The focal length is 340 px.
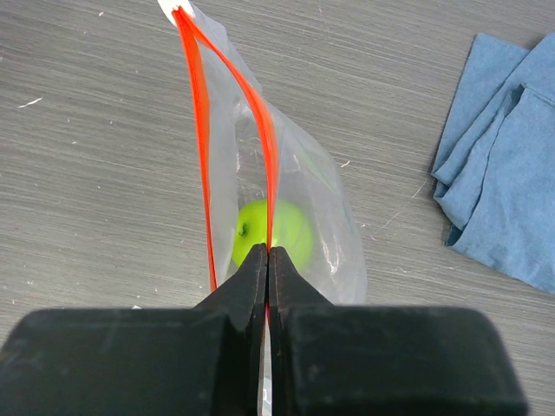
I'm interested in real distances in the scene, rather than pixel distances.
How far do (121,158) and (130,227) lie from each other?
0.074m

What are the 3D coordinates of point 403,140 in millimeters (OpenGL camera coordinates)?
(154, 84, -400)

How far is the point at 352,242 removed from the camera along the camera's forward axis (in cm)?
38.5

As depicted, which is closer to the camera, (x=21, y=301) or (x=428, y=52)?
(x=21, y=301)

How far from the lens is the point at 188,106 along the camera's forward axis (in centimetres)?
37.3

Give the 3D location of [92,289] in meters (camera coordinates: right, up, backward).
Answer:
(-0.182, -0.079, -0.341)

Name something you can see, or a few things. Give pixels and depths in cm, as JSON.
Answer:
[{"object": "zip-top bag", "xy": [326, 216], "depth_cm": 39.9}]

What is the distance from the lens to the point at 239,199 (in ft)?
1.316

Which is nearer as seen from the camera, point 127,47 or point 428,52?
point 127,47

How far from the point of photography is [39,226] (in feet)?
1.119

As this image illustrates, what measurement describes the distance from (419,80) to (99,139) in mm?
375

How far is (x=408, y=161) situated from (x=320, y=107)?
12.2 centimetres

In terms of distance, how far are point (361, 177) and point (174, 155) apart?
209 mm

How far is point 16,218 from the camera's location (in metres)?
0.339

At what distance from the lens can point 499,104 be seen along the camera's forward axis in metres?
0.396

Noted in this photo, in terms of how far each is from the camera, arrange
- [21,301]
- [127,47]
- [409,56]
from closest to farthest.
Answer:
[21,301]
[127,47]
[409,56]

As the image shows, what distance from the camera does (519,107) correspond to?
38.3 cm

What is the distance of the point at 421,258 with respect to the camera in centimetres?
38.8
